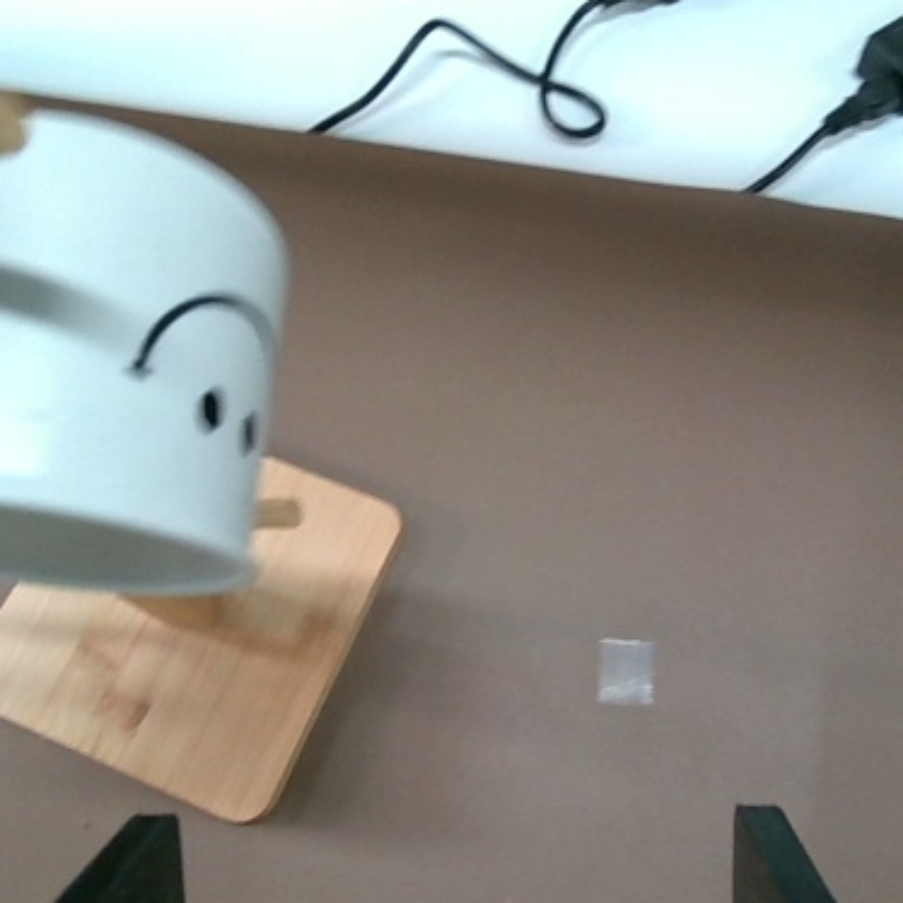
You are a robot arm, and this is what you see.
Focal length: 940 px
1. The white smiley mug would linger in the frame longest under a pan in which direction, right or left?
left
2. Would a rightward sideways sweep of the gripper, in the camera's view, be the direction that could clip the white smiley mug?
no
